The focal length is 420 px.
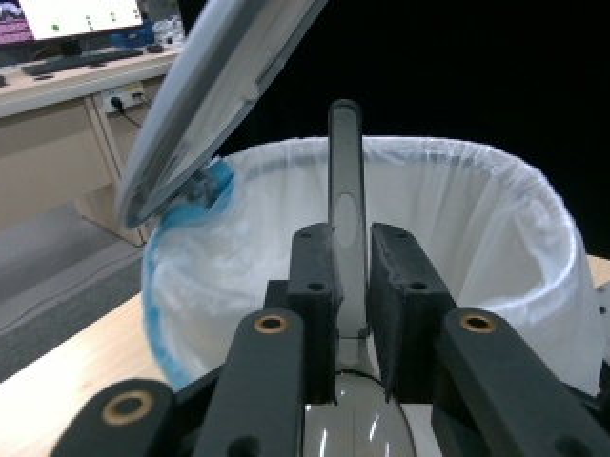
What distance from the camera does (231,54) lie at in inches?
4.78

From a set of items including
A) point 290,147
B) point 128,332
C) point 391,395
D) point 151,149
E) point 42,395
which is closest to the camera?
point 391,395

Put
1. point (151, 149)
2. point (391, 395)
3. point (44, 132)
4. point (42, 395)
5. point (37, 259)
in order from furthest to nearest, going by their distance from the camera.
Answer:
point (37, 259) > point (44, 132) > point (42, 395) > point (151, 149) > point (391, 395)

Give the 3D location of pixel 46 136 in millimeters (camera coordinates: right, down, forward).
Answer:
(-964, -346, 1567)

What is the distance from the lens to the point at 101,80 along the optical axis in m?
1.62

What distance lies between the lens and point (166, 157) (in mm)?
148

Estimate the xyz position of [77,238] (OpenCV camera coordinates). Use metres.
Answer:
(-1.171, 0.054, 2.159)

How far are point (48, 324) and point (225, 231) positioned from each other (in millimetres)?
1737

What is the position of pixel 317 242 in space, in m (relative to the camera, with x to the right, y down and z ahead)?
(0.003, 0.003, 0.098)

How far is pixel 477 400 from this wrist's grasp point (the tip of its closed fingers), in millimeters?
60

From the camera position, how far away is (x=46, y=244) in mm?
2145

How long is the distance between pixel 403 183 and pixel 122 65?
1749mm

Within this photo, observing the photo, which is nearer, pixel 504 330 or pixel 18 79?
pixel 504 330

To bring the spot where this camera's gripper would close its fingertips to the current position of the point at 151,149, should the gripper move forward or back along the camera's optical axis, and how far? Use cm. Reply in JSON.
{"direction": "forward", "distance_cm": 2.8}

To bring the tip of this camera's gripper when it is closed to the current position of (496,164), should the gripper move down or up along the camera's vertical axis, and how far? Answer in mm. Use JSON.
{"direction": "up", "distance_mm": 49}

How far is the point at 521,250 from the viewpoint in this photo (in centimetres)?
22.8

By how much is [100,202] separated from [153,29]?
90.8cm

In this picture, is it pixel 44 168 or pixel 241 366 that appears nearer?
pixel 241 366

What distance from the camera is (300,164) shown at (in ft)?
1.06

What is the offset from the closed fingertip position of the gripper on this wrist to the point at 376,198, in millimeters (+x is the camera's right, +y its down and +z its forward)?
(44, -31, 215)

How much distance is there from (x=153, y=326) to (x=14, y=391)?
0.36m

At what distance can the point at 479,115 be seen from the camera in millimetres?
1228

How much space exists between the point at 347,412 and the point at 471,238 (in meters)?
0.23

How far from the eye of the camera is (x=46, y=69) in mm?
1712

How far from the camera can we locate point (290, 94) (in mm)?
1605

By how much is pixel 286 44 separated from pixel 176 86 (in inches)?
7.04

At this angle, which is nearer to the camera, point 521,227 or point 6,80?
point 521,227
